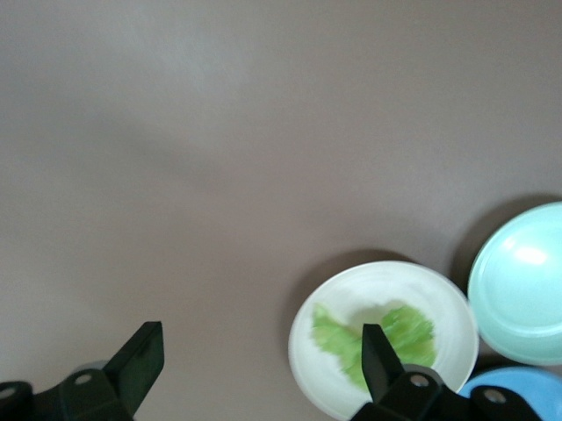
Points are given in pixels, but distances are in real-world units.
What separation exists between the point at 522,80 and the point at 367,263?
0.264 metres

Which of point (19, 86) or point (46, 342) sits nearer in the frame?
point (19, 86)

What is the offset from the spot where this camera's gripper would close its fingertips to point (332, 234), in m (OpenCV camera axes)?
(0.070, -0.037, 0.252)

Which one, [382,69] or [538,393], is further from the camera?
[538,393]

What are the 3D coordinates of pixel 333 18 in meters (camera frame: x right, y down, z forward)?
(0.054, -0.212, 0.366)

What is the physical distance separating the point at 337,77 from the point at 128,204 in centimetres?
29.2

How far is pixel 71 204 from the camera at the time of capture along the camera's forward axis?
1.392ft

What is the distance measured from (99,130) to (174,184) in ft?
0.356

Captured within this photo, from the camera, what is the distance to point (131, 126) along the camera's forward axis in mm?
400

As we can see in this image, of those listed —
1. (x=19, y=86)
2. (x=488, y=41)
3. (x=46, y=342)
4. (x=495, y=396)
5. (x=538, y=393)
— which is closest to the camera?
(x=495, y=396)

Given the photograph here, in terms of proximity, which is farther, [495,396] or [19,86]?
[19,86]

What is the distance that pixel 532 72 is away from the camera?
367 mm

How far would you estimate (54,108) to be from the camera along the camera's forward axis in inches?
15.76

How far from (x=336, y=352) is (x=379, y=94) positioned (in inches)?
12.60

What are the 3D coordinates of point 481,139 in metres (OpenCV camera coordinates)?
(0.225, -0.085, 0.384)

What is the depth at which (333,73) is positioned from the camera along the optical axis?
0.378 metres

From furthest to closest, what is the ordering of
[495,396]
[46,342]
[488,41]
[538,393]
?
[46,342], [538,393], [488,41], [495,396]

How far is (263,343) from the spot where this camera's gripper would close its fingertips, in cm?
30.8

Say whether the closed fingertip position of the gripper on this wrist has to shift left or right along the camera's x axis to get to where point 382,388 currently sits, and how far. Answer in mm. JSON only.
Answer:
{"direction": "right", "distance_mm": 45}

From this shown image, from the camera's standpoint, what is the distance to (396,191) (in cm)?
40.1

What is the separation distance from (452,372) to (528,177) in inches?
9.99

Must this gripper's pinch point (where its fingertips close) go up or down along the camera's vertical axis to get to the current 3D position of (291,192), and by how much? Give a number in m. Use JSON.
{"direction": "up", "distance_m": 0.088}

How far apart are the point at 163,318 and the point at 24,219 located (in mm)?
218

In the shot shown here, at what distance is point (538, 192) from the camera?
1.288 ft

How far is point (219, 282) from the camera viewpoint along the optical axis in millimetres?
437

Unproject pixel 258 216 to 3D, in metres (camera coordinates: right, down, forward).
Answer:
(-0.031, 0.002, 0.416)

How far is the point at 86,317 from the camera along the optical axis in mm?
457
